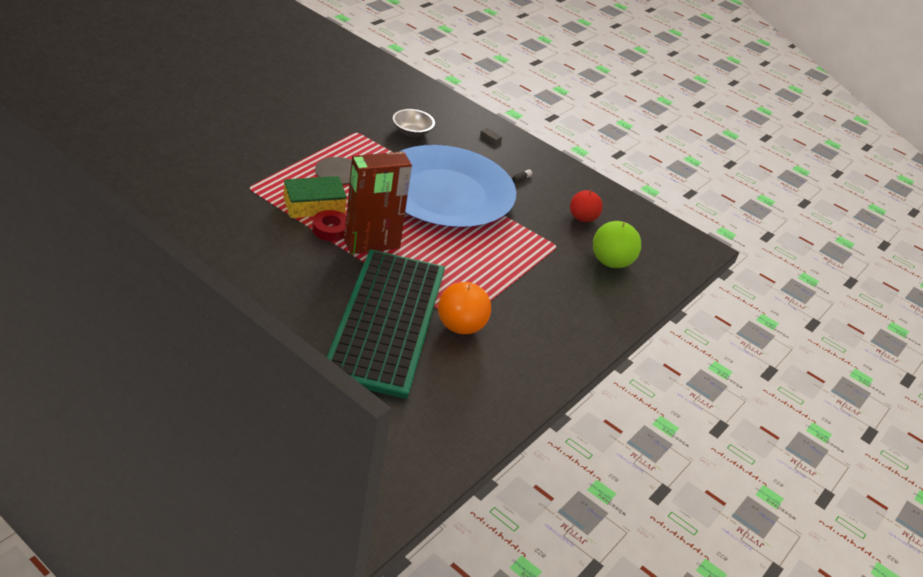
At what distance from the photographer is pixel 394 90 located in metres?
2.04

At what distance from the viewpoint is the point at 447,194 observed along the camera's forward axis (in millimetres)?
1768

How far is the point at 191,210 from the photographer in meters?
1.62

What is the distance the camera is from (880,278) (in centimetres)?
322.3

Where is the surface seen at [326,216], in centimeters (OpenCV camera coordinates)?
(-23.2, -12.4, 163.8)

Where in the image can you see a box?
[377, 201]

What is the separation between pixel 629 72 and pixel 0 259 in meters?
3.17

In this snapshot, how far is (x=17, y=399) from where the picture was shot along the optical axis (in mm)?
1611

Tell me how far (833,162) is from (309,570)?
321.0 cm

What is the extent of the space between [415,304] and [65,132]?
754mm

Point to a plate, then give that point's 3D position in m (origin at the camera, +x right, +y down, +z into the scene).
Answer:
(456, 187), at (-0.009, -0.190, 1.790)

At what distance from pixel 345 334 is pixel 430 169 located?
501 millimetres

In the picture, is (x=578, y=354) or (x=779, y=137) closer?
(x=578, y=354)

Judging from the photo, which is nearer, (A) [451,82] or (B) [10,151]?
(B) [10,151]

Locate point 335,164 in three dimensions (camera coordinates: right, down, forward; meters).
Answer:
(-0.235, -0.231, 1.784)

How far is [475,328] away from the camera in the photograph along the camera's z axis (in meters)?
1.46

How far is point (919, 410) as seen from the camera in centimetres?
275.1

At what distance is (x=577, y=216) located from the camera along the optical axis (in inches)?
69.11

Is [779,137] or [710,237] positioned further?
[779,137]
